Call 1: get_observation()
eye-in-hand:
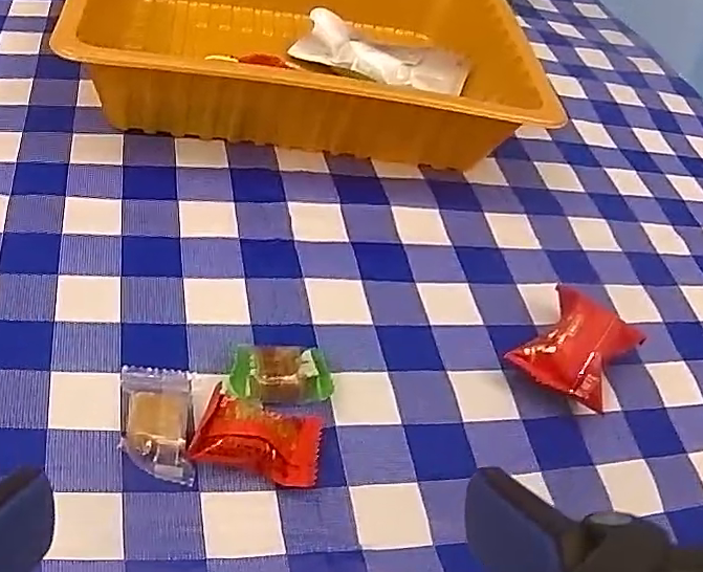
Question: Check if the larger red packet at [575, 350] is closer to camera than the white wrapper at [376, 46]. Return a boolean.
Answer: True

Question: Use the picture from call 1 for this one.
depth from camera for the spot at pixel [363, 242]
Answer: 0.388 metres

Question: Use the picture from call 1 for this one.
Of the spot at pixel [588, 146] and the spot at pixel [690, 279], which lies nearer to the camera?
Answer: The spot at pixel [690, 279]

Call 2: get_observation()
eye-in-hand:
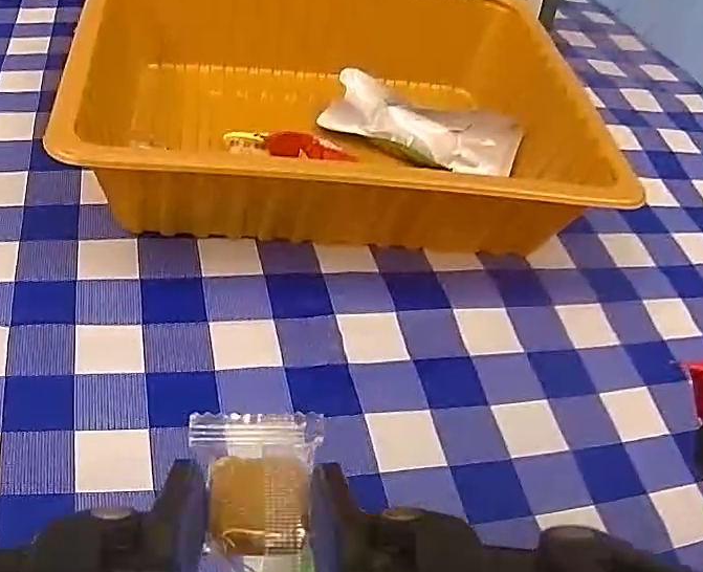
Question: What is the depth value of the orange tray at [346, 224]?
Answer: 0.360 metres

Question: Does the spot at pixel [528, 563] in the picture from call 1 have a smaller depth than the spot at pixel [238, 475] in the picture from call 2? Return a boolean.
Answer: True

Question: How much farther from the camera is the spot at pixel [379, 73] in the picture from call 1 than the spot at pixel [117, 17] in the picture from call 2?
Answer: 0.069 metres

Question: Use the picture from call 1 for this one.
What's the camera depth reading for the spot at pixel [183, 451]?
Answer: 0.269 metres

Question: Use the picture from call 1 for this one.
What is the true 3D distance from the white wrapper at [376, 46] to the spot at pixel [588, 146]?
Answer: 0.160 metres

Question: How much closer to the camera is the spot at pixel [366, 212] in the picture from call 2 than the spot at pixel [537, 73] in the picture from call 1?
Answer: 0.081 metres

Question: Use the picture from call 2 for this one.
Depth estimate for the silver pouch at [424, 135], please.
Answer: 0.421 metres

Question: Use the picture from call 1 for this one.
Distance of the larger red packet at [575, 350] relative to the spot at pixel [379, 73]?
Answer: 0.229 metres

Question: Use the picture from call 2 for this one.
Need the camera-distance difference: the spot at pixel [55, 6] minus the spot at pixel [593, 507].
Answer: 0.238 metres

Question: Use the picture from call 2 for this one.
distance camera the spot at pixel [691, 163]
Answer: 0.508 metres

